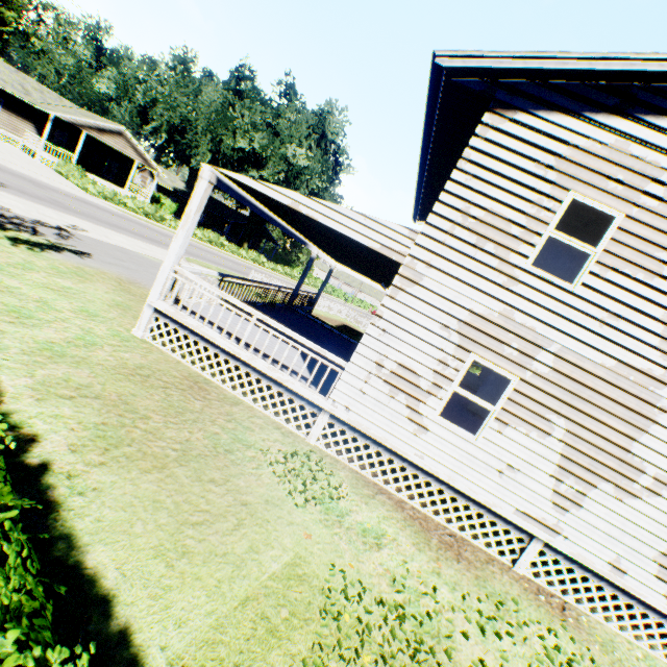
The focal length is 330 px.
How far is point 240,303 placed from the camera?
305 inches

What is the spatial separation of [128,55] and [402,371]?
324 feet

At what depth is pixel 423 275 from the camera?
6.86 metres

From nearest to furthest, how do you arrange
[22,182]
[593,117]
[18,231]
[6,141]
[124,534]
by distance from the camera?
1. [124,534]
2. [593,117]
3. [18,231]
4. [22,182]
5. [6,141]

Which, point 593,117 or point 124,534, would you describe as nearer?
point 124,534

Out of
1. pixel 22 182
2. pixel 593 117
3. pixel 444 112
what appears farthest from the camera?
pixel 22 182

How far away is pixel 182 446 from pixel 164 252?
1769cm

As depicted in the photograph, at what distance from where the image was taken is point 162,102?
5628 centimetres

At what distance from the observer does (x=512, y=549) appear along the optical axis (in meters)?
7.61

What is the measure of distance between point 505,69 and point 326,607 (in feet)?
28.8

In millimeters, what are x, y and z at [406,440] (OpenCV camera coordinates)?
(1573, 2287, 7141)

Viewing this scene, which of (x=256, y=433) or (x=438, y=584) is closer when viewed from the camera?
(x=438, y=584)

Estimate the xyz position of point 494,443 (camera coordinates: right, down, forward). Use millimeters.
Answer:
(3282, 2241, 6797)

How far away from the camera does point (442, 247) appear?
675 cm

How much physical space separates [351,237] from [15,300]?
7.19 metres

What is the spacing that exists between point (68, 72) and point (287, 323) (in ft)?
324

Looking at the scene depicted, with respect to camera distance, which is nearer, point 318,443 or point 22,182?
point 318,443

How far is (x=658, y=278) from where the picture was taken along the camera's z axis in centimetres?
606

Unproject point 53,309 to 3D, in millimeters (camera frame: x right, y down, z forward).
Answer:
(-6257, -548, 7457)

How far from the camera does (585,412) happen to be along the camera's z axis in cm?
644

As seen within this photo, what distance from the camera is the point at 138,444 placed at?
4.98 m

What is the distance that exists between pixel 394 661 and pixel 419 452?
12.0 ft

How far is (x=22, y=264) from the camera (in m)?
8.82
